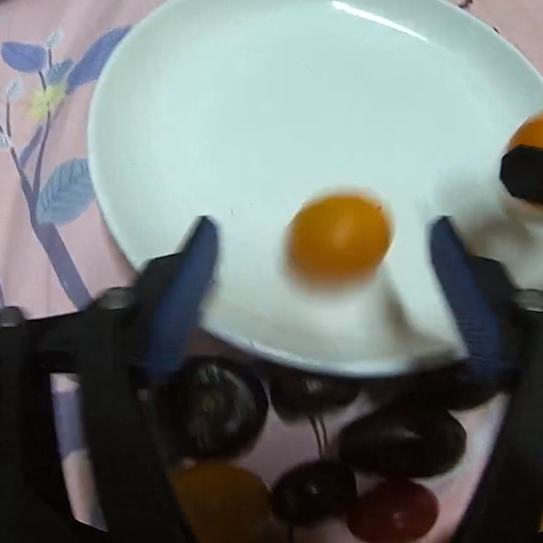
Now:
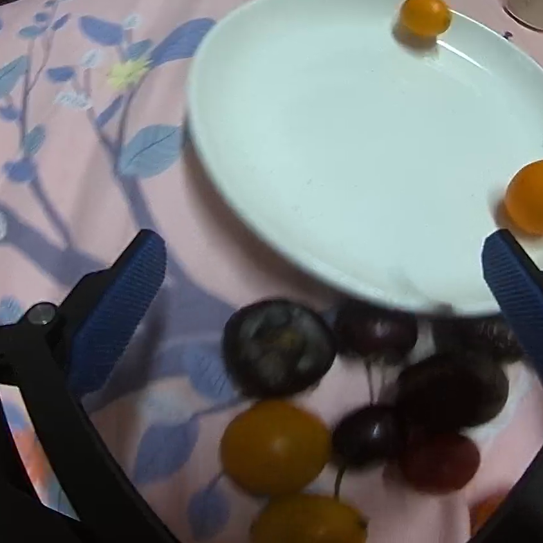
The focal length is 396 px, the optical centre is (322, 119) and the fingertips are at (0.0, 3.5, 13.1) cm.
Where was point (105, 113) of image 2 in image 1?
[26, 150]
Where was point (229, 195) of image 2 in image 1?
[131, 241]
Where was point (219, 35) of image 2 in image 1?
[128, 49]
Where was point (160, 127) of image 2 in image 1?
[75, 161]
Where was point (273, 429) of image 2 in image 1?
[210, 489]
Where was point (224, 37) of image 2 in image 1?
[133, 50]
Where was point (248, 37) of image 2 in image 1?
[163, 45]
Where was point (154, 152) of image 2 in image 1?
[71, 192]
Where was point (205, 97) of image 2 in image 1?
[109, 124]
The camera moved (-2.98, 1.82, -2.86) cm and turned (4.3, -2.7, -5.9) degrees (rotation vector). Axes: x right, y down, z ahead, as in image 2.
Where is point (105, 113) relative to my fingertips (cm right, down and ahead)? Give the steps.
Match in image 1: (26, 150)
Lens distortion: too large to triangulate
Estimated depth ~ 21.0 cm
Right of the camera ~ -12.9 cm
Down from the camera ~ -0.4 cm
From the fingertips = (right, down, depth) - fingertips = (-12.9, -0.4, 21.0) - (0.0, 3.5, 13.1) = (-12.9, -3.9, 7.9) cm
Between the fingers? no
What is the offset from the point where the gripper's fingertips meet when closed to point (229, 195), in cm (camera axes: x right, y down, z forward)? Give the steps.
Match in image 1: (131, 241)
Lens distortion: too large to triangulate
Estimated depth ~ 14.6 cm
Right of the camera = (x - centre x) * depth / focal length = (229 - 322) * 14.6 / 396 = -3.4 cm
Down from the camera = (y - centre y) * depth / focal length = (195 - 119) * 14.6 / 396 = 2.8 cm
From the fingertips = (right, down, depth) - fingertips = (-3.4, 2.8, 14.6) - (0.0, 3.5, 13.1) = (-3.4, -0.7, 1.5) cm
Between the fingers? no
